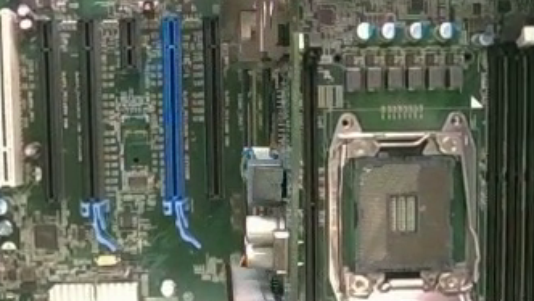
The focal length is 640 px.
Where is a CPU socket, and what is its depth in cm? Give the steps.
Pixel: (399, 187)
Endpoints: (329, 213), (477, 210)
Size in pixels = √((477 - 329)² + (213 - 210)²) = 148 px
Real size ≈ 7.6 cm
Distance from the camera = focal length × real size / size in pixels = 640 × 7.6 / 148 = 32.9 cm
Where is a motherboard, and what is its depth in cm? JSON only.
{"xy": [139, 156], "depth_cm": 32.1}
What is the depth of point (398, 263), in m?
0.324
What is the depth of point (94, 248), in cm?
32.3
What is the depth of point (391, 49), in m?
0.318
